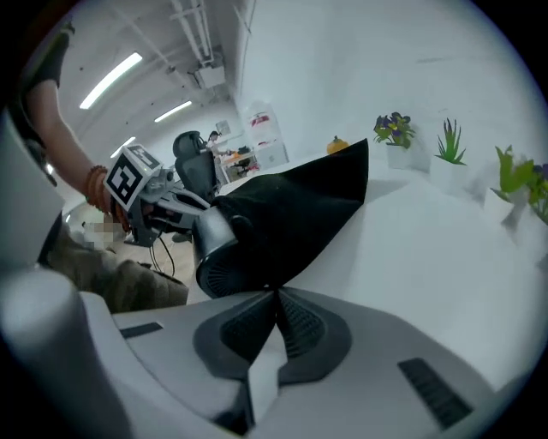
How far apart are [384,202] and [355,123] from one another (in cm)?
44.2

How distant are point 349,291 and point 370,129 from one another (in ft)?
1.813

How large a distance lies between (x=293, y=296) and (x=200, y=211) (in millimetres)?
189

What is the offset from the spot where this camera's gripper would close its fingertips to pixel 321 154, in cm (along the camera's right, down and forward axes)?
(23.9, -38.7, 47.8)

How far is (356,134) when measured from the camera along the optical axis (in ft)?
1.385

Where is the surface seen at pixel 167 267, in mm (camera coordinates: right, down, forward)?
(-1523, 646, 1445)

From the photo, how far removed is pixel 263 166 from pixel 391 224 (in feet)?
4.437

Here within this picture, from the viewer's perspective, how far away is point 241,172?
3.873m

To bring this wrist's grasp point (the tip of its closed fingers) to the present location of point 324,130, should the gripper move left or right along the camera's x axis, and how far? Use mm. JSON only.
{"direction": "right", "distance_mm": 279}

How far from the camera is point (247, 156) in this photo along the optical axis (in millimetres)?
2964

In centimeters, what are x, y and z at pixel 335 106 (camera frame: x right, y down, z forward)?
(27.4, -52.5, 44.2)

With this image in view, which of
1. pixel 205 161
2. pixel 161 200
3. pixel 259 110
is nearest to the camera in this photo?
pixel 161 200

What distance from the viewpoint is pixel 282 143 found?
122.9cm

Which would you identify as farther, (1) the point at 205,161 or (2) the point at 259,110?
(2) the point at 259,110

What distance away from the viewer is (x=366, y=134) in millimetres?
379

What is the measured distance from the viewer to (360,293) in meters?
0.097

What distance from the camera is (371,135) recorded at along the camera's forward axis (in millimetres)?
360

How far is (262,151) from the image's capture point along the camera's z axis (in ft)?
4.057

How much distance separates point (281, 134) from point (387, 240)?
1.408m

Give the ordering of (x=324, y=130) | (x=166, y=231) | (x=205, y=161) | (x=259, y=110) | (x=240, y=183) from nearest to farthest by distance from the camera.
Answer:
(x=166, y=231) → (x=240, y=183) → (x=324, y=130) → (x=205, y=161) → (x=259, y=110)

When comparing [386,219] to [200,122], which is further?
[200,122]

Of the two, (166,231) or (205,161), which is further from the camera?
(205,161)

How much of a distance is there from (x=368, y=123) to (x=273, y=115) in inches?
44.00

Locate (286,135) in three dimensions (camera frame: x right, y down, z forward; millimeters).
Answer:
(106, -818, 1099)

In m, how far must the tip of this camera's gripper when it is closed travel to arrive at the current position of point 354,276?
0.088

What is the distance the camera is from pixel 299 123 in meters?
0.794
